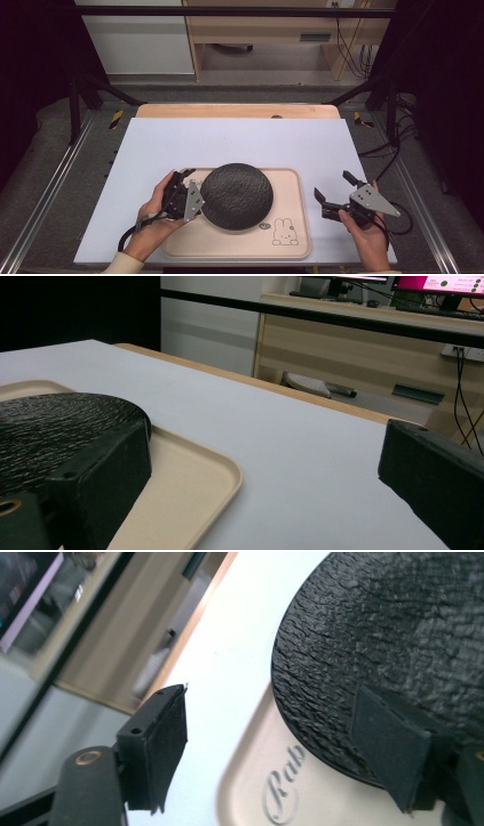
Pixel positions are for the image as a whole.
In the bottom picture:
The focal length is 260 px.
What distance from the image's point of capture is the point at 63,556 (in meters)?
1.381

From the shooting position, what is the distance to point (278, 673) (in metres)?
0.207

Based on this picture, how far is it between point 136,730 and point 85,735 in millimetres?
1423

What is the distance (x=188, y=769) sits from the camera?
27.7 centimetres

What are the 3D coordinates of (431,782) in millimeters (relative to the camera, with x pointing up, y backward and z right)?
(-24, -68, 50)

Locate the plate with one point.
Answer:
(397, 633)

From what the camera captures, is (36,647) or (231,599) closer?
(231,599)

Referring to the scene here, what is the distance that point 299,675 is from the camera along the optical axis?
196 mm

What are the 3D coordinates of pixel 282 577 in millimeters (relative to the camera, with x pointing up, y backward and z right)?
(133, -310, 49)

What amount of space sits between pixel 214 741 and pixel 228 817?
0.080m

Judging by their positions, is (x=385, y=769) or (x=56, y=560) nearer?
(x=385, y=769)

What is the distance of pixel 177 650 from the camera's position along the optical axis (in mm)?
488

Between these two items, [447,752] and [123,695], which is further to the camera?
[123,695]

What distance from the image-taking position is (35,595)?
1.348 metres

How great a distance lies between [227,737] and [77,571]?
1.962 metres

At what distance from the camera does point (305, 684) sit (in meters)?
0.190

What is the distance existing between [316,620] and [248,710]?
4.03 inches

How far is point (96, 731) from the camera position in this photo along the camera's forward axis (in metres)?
1.297
